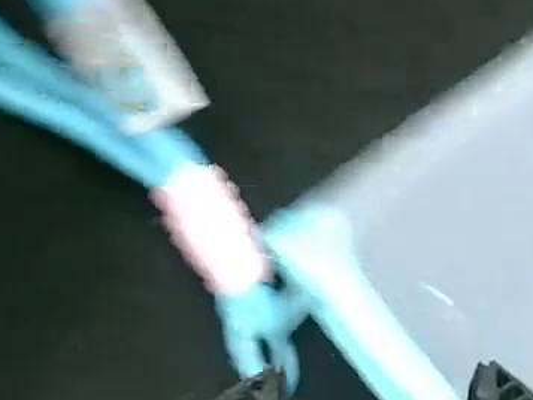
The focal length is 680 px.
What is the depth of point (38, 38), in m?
0.181
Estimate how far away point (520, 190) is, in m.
0.206
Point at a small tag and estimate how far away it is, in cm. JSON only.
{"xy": [114, 41], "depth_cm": 18.3}
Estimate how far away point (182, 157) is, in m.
0.185
